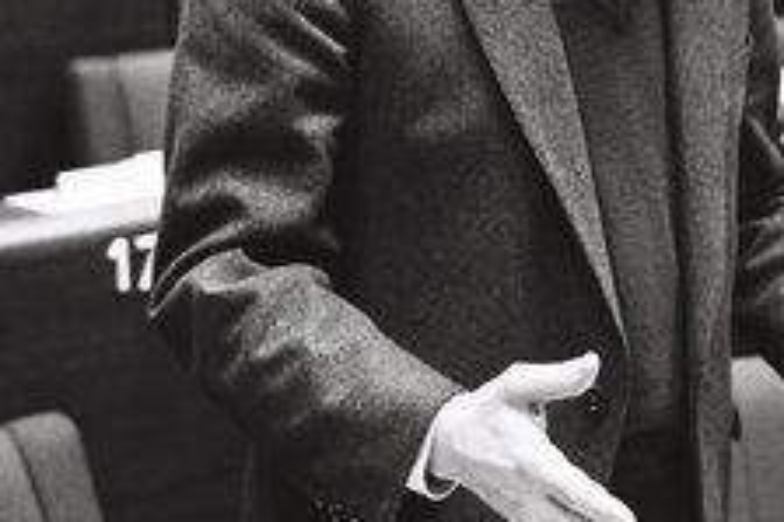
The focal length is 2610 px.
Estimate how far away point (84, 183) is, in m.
2.832
